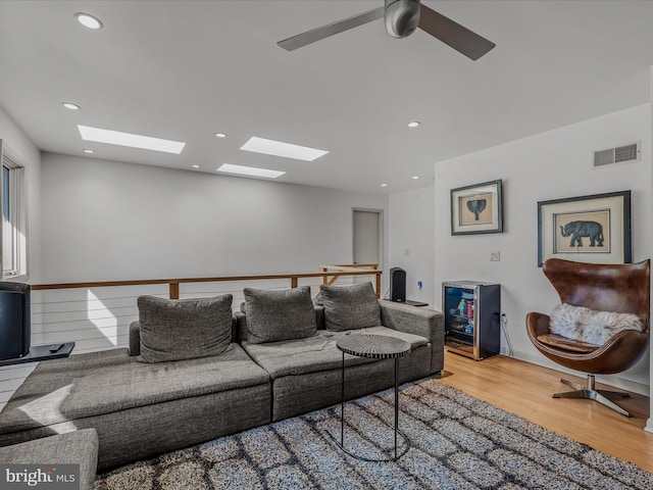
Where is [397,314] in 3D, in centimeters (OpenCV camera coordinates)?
(72, 71, 334)

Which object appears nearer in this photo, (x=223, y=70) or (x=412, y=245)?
(x=223, y=70)

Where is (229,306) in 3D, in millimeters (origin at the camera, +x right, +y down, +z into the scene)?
(-806, 511, 2732)

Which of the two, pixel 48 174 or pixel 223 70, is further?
pixel 48 174

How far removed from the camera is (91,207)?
4410 mm

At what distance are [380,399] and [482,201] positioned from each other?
102 inches

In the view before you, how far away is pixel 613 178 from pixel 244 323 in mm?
3434

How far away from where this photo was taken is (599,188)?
293cm

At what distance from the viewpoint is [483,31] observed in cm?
180

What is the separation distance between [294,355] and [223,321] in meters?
0.65

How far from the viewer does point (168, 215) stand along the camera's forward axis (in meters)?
4.91

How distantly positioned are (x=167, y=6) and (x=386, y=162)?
10.8ft

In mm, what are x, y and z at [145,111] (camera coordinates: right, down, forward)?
(-1560, -1147, 2846)

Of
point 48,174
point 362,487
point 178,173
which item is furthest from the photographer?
point 178,173

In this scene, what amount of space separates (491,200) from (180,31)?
341 centimetres

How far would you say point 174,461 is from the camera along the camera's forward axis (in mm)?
1819

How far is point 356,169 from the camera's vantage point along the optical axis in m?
4.93

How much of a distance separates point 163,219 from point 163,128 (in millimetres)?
1978

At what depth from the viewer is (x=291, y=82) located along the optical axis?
7.75 ft

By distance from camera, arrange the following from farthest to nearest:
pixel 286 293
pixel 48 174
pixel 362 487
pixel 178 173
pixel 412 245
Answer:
pixel 412 245
pixel 178 173
pixel 48 174
pixel 286 293
pixel 362 487

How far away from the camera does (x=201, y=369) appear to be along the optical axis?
224 centimetres

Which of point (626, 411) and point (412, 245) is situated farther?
point (412, 245)

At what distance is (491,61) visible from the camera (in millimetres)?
2088
